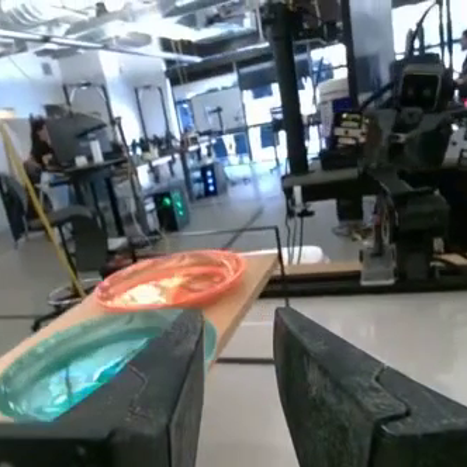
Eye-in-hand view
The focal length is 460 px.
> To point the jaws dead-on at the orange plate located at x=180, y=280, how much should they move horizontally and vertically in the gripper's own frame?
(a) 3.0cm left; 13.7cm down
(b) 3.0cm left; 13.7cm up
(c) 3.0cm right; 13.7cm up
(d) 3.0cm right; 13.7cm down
a
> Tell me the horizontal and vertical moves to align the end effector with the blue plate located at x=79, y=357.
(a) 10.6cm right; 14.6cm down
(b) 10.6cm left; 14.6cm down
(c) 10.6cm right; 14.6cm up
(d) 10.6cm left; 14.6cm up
b
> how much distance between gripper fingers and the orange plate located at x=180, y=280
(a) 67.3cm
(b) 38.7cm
b
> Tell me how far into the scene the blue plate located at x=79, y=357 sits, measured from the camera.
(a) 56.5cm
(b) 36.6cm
b
